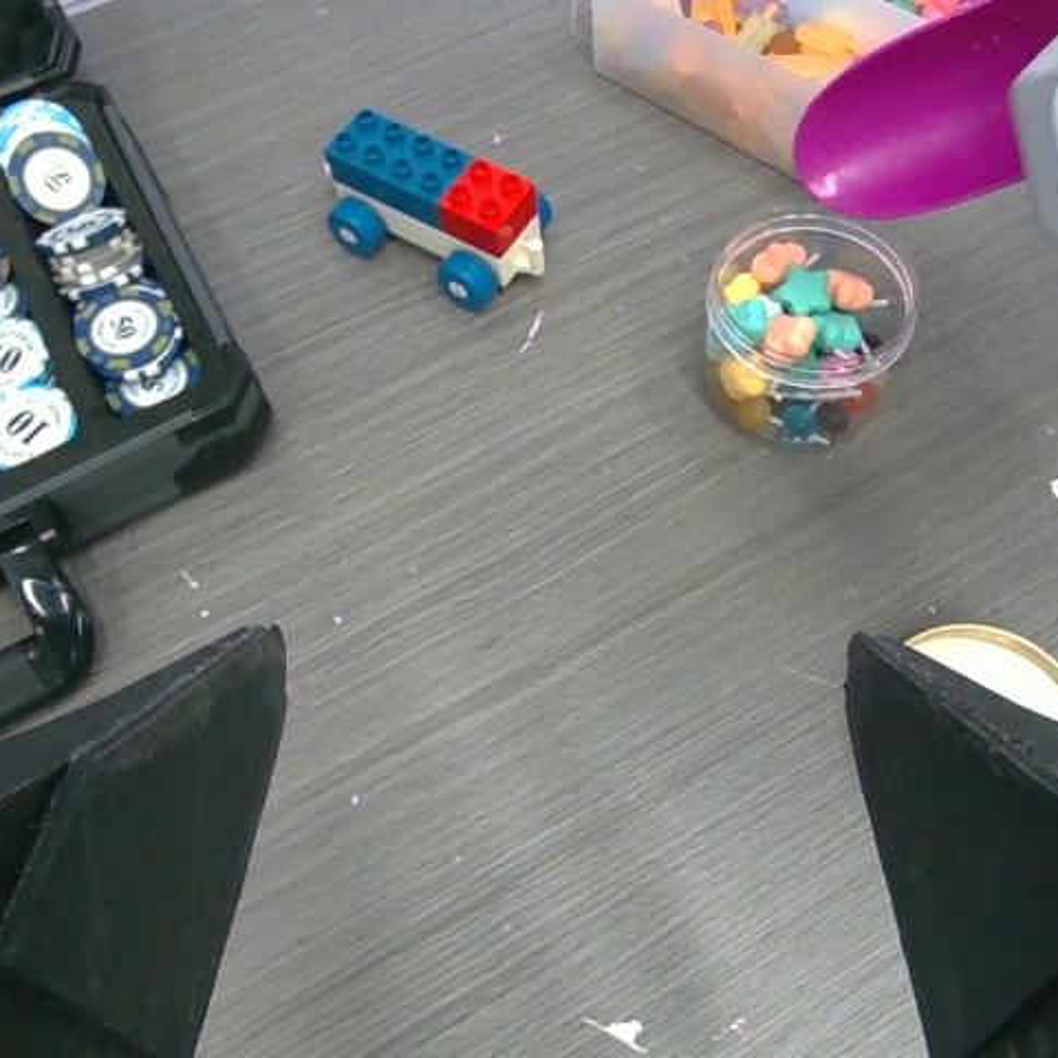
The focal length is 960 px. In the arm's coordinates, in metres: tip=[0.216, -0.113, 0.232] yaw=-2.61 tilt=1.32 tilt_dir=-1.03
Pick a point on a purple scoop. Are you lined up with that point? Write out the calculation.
Purple scoop: pixel (907, 148)
Going straight down, the gripper lands at: (589, 848)
Offset right in the image ≈ 0.113 m
Offset up in the image ≈ 0.210 m
Image right, in the arm's axes = (cos(yaw), sin(yaw)) = (cos(-2.61), sin(-2.61)) = (-0.862, -0.507)
Image up, in the arm's axes = (-sin(yaw), cos(yaw)) = (0.507, -0.862)
Move = offset right · image right + offset up · image up = 0.113 · (-0.862, -0.507) + 0.210 · (0.507, -0.862) = (0.009, -0.238) m
Goal = tip + move = (0.216, -0.113) + (0.009, -0.238) = (0.225, -0.351) m
Length of the move = √(0.009² + (-0.238)²) = 0.238 m
Lined up (within 0.02 m)? 0.238 ≥ 0.02, so no
